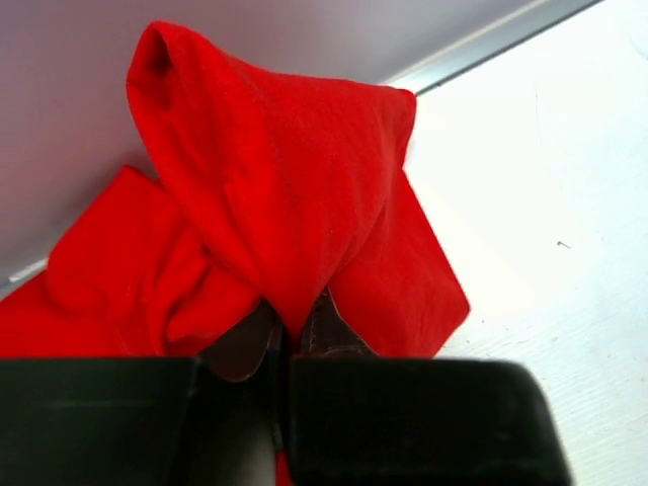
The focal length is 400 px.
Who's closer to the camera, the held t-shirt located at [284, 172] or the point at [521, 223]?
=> held t-shirt located at [284, 172]
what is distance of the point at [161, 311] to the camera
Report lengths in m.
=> 0.306
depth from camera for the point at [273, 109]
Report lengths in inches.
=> 5.2
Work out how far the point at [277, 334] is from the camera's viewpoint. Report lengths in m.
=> 0.095
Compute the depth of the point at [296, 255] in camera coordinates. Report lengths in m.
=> 0.122
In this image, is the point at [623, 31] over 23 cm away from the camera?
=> yes
